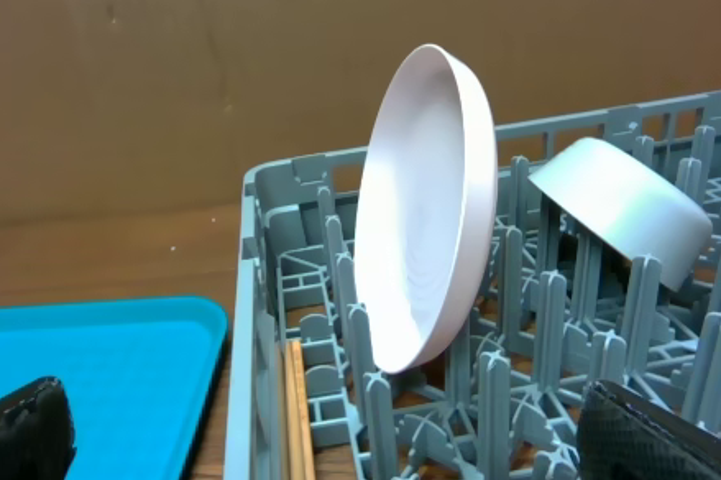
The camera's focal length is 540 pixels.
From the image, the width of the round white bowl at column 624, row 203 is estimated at 0.049 m.
